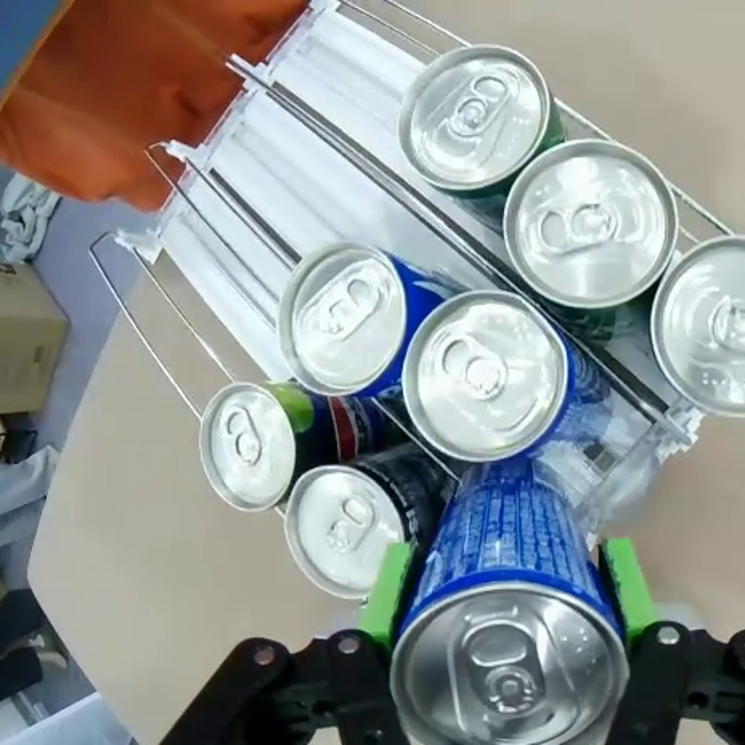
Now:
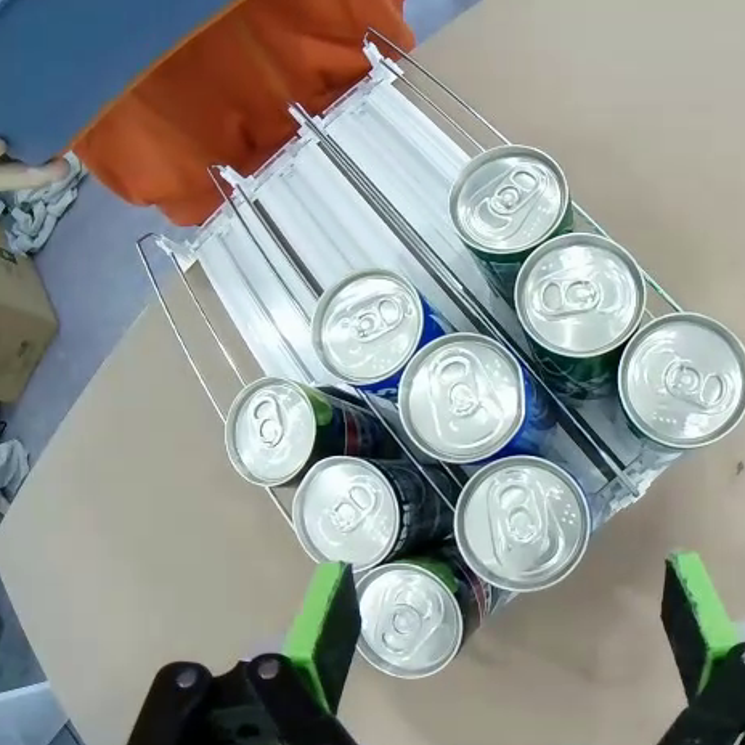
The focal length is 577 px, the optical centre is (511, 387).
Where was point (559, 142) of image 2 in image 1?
[539, 39]
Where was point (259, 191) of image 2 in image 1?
[213, 159]
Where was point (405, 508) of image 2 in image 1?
[409, 514]
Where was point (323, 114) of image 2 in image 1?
[267, 60]
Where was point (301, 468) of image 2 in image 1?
[286, 485]
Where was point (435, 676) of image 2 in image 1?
hidden
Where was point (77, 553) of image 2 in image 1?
[106, 575]
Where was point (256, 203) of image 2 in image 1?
[211, 172]
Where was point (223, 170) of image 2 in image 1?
[169, 147]
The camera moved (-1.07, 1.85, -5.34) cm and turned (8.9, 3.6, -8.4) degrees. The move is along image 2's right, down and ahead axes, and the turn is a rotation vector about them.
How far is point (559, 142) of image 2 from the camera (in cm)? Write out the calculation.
In image 1: (539, 39)
Lens distortion: too large to triangulate
Estimated depth ≈ 39.0 cm
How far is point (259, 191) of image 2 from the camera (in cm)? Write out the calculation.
In image 1: (213, 159)
Lens distortion: too large to triangulate
Estimated depth ≈ 41.8 cm
